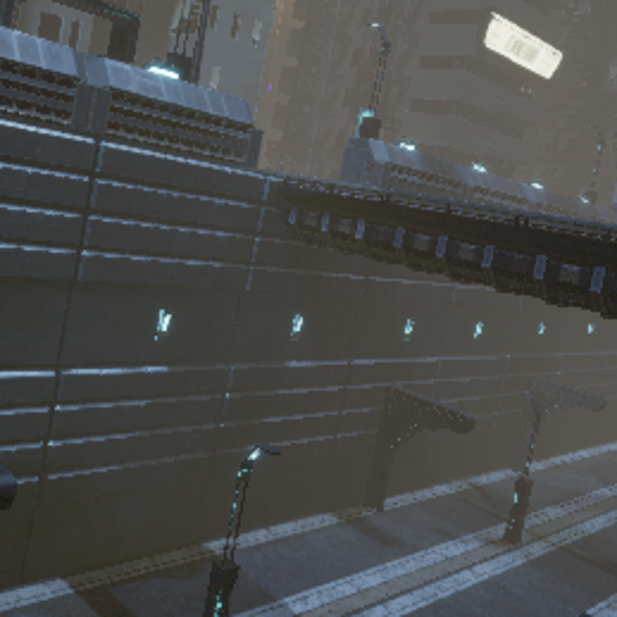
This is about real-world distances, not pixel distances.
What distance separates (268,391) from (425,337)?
9090mm

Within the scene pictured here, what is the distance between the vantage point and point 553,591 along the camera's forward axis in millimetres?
27401

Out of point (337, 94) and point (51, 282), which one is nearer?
point (51, 282)

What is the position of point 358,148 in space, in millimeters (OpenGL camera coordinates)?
(1791, 6077, -28495)

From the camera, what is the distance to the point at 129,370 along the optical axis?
2106cm

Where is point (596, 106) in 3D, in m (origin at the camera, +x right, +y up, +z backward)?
(24.65, 17.74, -66.95)

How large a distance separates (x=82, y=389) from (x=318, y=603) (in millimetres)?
9452

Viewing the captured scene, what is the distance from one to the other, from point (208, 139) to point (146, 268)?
4165mm

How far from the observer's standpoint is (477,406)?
36275 millimetres

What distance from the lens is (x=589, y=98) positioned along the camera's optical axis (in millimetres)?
65960

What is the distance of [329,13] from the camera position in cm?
5738

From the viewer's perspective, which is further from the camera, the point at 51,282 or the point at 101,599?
the point at 101,599

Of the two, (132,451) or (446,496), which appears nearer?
(132,451)

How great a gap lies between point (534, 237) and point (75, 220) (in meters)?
11.1

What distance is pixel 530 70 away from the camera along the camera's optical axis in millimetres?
54633

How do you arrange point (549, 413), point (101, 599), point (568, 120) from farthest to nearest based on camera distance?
point (568, 120), point (549, 413), point (101, 599)

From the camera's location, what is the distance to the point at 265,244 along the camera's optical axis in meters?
23.7

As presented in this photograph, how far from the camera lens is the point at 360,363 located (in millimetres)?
28886

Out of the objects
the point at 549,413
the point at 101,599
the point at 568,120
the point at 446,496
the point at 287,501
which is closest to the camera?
the point at 101,599

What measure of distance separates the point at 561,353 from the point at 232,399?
23859mm

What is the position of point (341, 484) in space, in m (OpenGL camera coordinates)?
(1.15, -6.67, -30.18)

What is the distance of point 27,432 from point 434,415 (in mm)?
15402

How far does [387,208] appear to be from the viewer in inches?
819
